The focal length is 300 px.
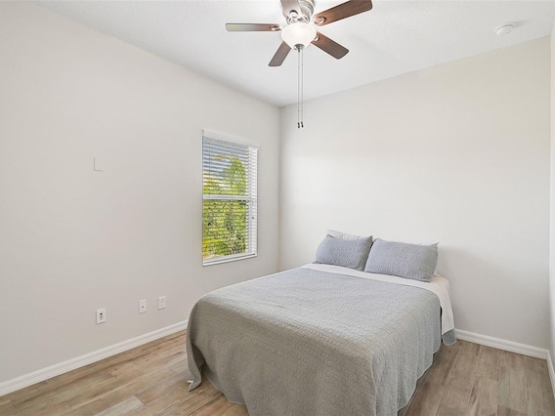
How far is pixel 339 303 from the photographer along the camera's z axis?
6.72ft

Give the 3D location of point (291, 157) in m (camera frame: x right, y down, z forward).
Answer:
(0.20, -0.70, 4.13)

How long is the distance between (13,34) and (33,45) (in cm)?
11

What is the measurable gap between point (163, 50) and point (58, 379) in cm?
279

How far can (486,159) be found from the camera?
2.68 m

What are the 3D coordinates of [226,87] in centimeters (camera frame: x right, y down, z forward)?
(-60, -141, 347)

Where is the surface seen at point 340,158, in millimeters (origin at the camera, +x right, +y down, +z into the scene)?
(786, -613, 3665)

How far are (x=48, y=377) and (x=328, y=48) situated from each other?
10.4ft

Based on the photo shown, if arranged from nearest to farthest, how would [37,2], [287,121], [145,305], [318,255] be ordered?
[37,2], [145,305], [318,255], [287,121]

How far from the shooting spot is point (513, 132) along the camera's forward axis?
2556 millimetres

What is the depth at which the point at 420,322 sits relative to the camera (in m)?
1.95

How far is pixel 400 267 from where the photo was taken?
2717 mm

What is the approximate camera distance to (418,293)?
88.9 inches

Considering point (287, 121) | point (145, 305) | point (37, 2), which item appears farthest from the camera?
point (287, 121)

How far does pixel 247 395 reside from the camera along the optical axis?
1.75 meters

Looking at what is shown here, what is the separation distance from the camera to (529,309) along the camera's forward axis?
8.11 ft

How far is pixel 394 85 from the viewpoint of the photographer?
322 centimetres

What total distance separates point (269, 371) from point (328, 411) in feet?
1.32

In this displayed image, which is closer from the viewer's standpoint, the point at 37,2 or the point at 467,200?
the point at 37,2

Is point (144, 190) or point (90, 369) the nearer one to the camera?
point (90, 369)

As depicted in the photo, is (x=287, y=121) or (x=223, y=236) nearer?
(x=223, y=236)

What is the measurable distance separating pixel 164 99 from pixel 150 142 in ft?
1.51

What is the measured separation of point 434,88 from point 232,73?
82.2 inches
